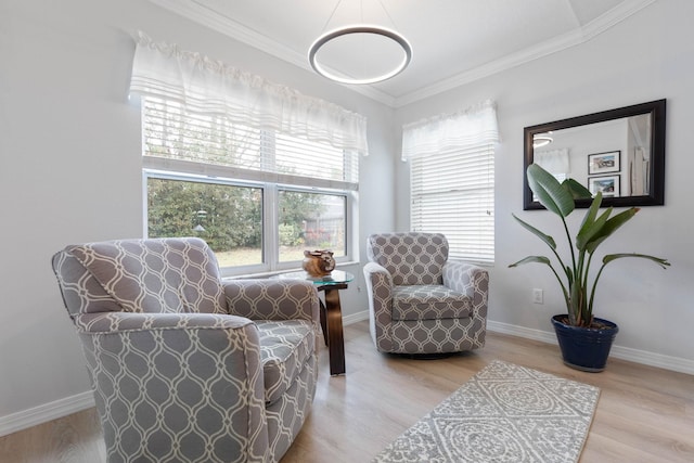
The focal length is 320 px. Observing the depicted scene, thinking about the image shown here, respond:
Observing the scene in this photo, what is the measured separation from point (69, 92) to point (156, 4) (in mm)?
773

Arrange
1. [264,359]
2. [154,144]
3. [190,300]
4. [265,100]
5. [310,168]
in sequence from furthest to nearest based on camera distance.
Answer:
[310,168] → [265,100] → [154,144] → [190,300] → [264,359]

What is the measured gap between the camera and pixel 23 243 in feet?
5.16

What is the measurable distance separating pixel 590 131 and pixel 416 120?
155 cm

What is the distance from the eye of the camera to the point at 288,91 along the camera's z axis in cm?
255

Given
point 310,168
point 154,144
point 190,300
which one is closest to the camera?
point 190,300

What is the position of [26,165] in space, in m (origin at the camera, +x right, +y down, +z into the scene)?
(-1.59, -0.33, 1.57)

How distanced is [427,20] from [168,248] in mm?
2281

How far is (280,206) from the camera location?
2.68 metres

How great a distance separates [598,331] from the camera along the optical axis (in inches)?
79.0

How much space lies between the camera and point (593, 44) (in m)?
2.39

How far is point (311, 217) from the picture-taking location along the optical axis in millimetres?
2943

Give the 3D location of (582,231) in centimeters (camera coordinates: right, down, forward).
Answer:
(147, 0, 198)

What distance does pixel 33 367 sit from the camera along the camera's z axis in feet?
5.26

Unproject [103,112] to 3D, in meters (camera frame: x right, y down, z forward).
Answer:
(-1.37, -0.67, 1.79)

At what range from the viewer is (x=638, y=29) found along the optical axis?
219cm

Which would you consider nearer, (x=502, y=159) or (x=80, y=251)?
(x=80, y=251)

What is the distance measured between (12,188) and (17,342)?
2.47 ft

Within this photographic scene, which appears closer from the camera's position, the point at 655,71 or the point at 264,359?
the point at 264,359

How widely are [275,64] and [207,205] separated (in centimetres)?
127

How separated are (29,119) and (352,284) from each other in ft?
8.40

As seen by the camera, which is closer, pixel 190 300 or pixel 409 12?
pixel 190 300

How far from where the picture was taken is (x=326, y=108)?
2816mm
